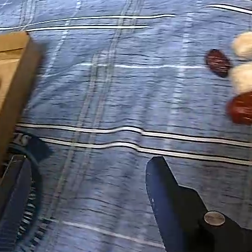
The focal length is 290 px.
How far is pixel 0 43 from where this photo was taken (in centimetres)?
30.8

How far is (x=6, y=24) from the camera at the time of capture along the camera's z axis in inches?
14.68

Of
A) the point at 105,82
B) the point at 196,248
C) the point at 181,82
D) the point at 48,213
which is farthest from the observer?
the point at 105,82

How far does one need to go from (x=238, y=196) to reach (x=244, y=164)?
0.024 m

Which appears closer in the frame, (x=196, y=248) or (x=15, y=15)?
(x=196, y=248)

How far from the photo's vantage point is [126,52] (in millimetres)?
269

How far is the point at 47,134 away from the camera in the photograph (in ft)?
0.865

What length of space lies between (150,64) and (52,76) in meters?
0.105

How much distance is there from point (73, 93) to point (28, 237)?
14.5 centimetres

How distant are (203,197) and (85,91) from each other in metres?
0.150

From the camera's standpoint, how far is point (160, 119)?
241mm

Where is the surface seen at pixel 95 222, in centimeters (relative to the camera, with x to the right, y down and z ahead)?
(-2.2, 7.5, 21.1)

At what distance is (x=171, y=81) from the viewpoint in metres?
0.255

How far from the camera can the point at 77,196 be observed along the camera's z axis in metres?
0.227

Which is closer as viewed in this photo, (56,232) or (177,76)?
(56,232)

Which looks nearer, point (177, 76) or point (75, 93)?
point (177, 76)

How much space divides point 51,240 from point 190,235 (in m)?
0.165

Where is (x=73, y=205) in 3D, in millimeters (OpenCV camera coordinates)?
(-41, 65, 224)

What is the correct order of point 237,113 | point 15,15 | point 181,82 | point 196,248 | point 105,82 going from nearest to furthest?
point 196,248, point 237,113, point 181,82, point 105,82, point 15,15

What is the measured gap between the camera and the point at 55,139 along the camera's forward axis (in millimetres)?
260

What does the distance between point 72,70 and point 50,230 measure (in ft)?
0.497

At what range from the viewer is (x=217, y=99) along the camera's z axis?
23.5 centimetres

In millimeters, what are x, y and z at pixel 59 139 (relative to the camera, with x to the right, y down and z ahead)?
(-61, 13, 259)
